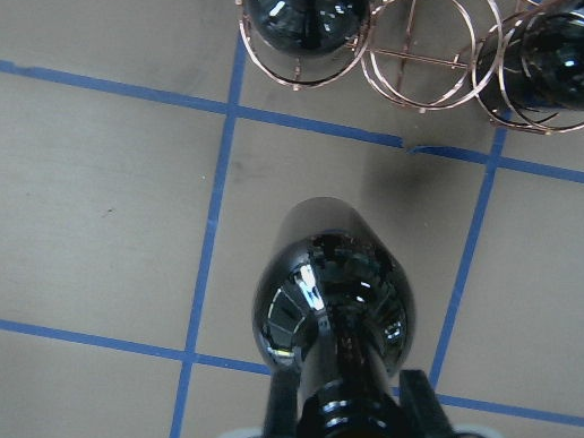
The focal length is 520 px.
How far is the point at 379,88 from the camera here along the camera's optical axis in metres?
0.449

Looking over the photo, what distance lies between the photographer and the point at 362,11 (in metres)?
0.285

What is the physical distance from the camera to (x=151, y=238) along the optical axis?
1.604ft

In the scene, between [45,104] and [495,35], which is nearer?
[495,35]

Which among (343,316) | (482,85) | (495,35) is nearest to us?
(343,316)

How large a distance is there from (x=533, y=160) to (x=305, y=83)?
0.218 metres

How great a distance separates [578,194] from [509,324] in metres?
0.138

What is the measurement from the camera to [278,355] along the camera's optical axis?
214 mm

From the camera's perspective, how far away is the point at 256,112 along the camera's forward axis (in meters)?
0.460

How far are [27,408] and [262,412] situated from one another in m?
0.232

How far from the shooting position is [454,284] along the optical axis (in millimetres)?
490

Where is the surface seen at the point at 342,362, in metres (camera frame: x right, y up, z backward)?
(0.015, -0.044, -0.160)

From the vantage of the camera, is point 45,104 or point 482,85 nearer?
point 482,85

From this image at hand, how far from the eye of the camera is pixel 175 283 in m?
0.498

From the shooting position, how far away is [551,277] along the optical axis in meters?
0.486

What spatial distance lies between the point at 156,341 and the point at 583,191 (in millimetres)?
424

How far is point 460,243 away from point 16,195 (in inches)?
16.07

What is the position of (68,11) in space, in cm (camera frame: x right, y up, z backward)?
(-18.9, 17.6, -44.6)

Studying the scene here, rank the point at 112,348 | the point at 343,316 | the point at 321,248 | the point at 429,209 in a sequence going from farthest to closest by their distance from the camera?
the point at 112,348
the point at 429,209
the point at 321,248
the point at 343,316

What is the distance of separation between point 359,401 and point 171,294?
1.277 feet

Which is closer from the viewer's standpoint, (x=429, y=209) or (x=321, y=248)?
(x=321, y=248)

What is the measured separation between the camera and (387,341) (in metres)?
0.214

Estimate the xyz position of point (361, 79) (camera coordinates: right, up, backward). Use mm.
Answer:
(61, 121, -451)
